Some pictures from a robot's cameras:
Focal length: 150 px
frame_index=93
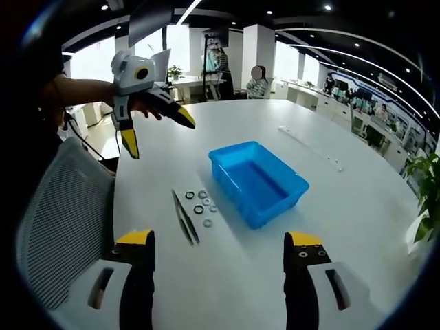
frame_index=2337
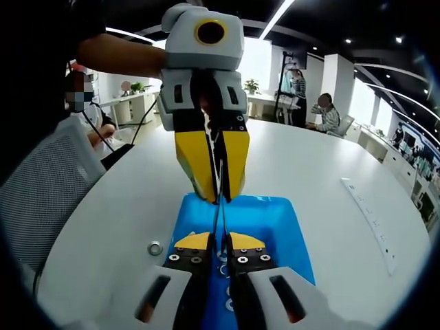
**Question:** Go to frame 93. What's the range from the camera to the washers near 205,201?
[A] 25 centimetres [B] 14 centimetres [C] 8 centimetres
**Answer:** [A] 25 centimetres

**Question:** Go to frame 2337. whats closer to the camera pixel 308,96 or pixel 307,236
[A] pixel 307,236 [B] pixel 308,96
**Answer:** [A] pixel 307,236

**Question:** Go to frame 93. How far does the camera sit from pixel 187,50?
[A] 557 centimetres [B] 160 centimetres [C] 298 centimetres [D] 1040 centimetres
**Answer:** [C] 298 centimetres

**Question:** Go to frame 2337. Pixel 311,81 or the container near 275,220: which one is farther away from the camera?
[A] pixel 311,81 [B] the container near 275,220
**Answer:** [A] pixel 311,81

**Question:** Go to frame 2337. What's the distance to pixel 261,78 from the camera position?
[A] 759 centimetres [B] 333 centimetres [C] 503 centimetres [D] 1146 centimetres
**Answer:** [B] 333 centimetres

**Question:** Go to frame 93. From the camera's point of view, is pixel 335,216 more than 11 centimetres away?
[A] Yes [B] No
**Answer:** [A] Yes

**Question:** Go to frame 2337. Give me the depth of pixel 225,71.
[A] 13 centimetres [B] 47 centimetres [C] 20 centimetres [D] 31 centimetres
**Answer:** [A] 13 centimetres

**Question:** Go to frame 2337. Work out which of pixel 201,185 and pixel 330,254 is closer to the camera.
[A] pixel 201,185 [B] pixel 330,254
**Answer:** [A] pixel 201,185

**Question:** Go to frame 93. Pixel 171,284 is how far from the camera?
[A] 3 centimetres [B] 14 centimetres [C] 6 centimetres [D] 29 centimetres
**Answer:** [B] 14 centimetres

